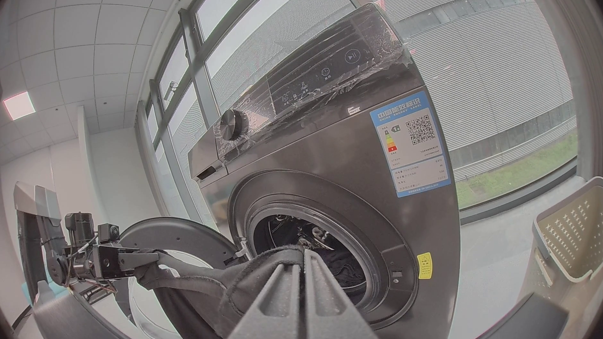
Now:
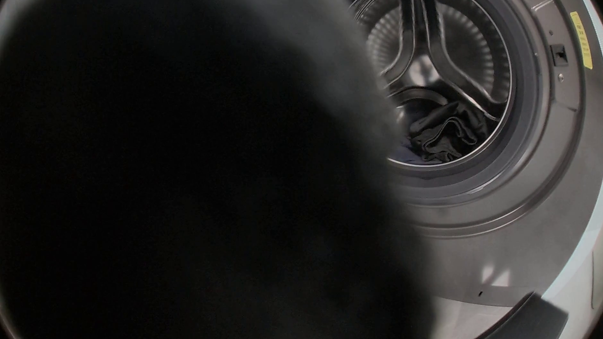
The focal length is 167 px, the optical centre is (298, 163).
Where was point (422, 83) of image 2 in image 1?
hidden
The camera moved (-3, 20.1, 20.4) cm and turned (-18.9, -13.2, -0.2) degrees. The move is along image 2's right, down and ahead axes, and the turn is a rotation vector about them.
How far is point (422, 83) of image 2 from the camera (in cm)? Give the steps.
In image 1: hidden, so can't triangulate
Depth by eye ≈ 33.4 cm
